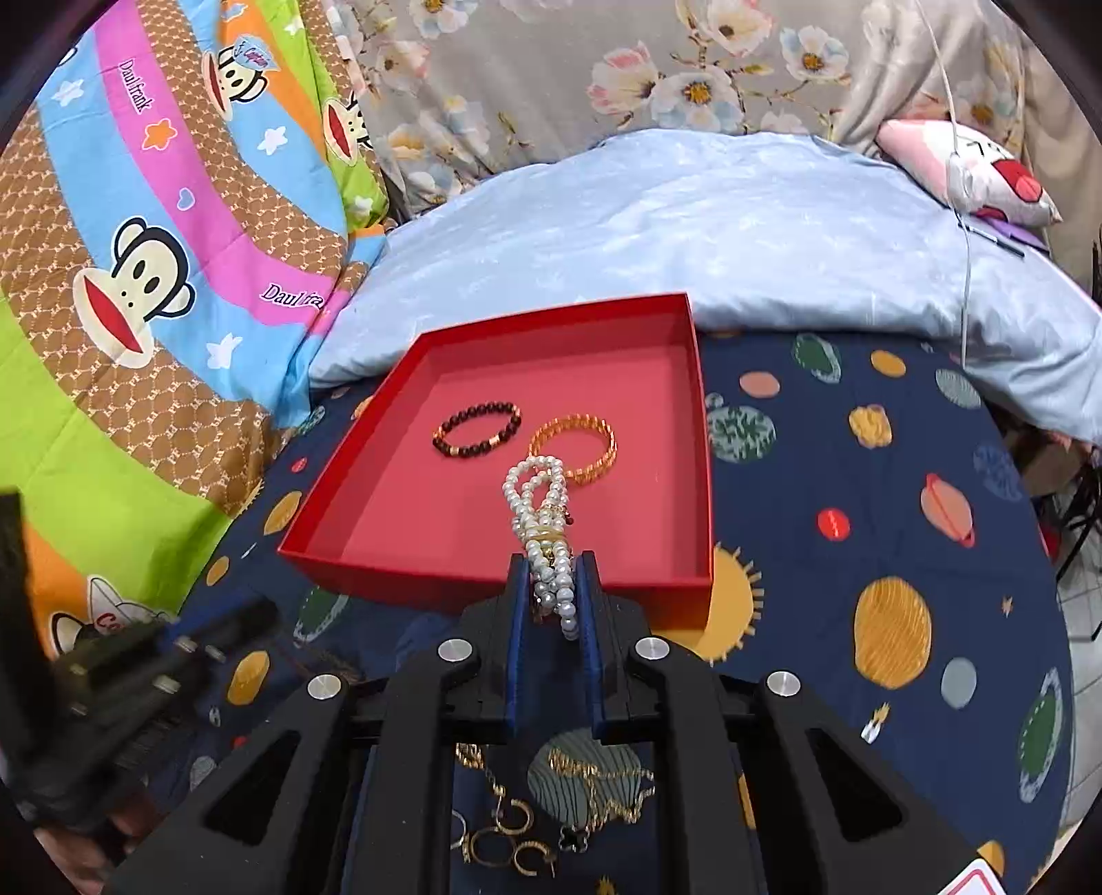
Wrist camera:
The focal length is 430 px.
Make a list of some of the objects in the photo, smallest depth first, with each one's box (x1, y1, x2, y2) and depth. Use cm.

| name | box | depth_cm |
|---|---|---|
| gold chain necklace | [547, 747, 655, 852] | 13.3 |
| red box | [280, 294, 712, 629] | 28.3 |
| light blue blanket | [310, 130, 1102, 442] | 39.8 |

